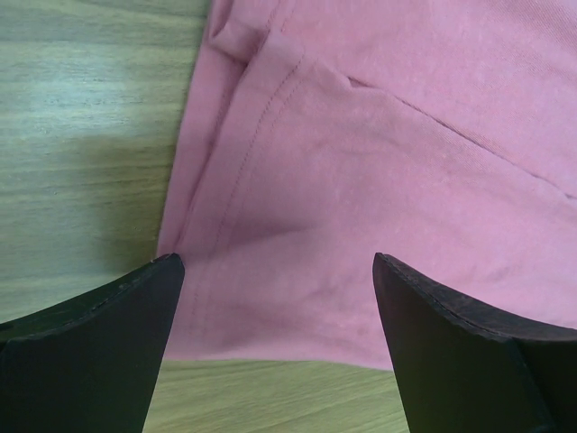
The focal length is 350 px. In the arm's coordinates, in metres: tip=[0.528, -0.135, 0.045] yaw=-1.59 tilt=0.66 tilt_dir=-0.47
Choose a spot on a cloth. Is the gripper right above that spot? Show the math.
Cloth: pixel (353, 130)
Going straight down, the gripper lands at: (265, 243)
Offset right in the picture ≈ 0.044 m
Offset up in the picture ≈ 0.051 m
Picture right, in the arm's axes = (cos(yaw), sin(yaw)) = (cos(-1.59), sin(-1.59)) = (-0.019, -1.000)
Picture up, in the arm's axes = (-sin(yaw), cos(yaw)) = (1.000, -0.019)
Move = offset right * picture right + offset up * picture up = 0.044 * (-0.019, -1.000) + 0.051 * (1.000, -0.019) = (0.050, -0.045) m
Goal = tip + move = (0.528, -0.135) + (0.050, -0.045) = (0.578, -0.180) m
Distance to move = sqrt(0.050^2 + (-0.045)^2) = 0.067 m
Lined up (within 0.02 m)? 0.067 >= 0.02, so no
